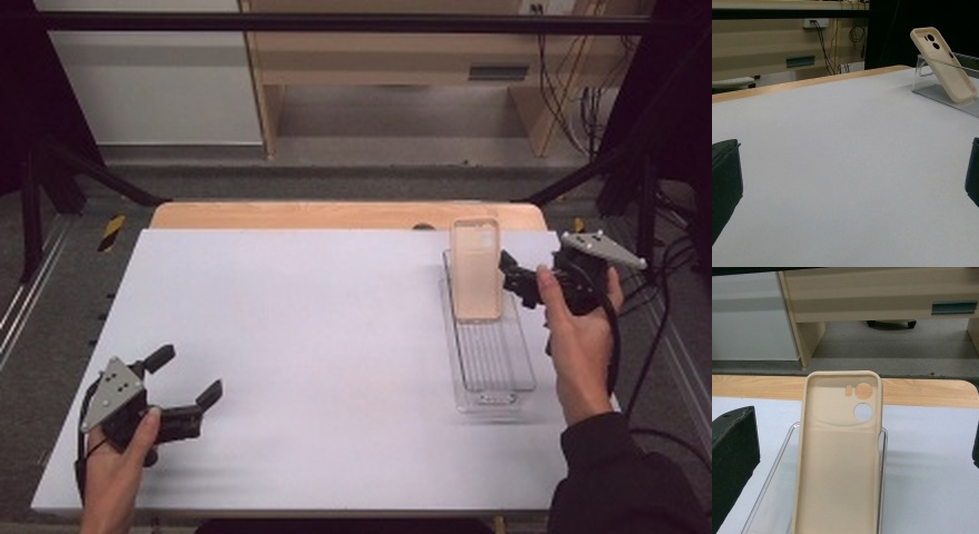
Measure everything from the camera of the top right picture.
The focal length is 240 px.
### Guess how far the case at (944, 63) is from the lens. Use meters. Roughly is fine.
0.48 m

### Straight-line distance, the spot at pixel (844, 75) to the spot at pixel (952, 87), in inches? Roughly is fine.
11 in

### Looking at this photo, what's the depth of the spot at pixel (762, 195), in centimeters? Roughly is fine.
22 cm

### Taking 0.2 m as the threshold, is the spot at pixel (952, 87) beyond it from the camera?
Yep

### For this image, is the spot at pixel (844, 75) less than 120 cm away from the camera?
Yep

